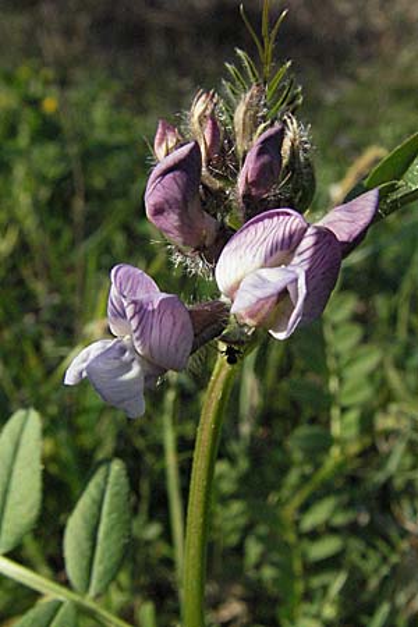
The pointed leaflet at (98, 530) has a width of 0.8 centimetres.
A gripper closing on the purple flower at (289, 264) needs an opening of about 1.2 centimetres.
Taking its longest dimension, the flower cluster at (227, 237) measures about 3.5 centimetres.
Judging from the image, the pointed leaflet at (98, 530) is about 1.7 centimetres long.
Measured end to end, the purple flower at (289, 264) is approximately 1.9 centimetres.
